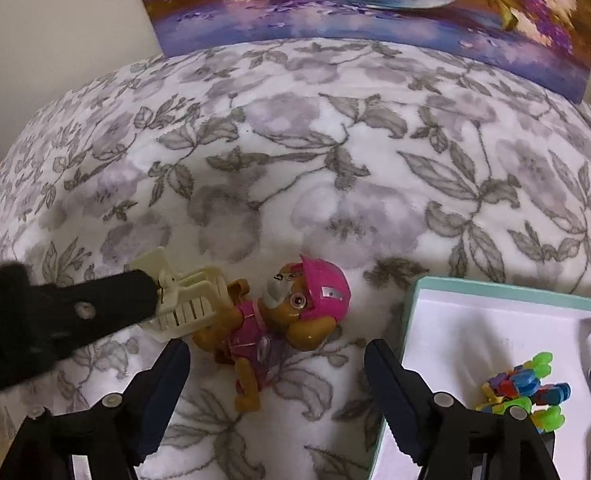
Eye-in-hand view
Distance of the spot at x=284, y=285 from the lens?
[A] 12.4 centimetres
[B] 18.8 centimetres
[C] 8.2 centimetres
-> [A]
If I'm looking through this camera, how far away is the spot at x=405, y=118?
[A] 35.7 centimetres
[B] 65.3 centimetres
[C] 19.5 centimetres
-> [C]
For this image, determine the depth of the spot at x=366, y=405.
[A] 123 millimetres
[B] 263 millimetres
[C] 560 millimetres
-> [A]
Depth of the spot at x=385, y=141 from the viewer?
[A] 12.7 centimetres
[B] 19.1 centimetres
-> [B]
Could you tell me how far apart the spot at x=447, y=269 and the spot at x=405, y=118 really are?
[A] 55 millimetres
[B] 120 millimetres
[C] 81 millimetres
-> [B]
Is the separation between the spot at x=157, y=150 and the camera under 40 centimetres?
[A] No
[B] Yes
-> [B]
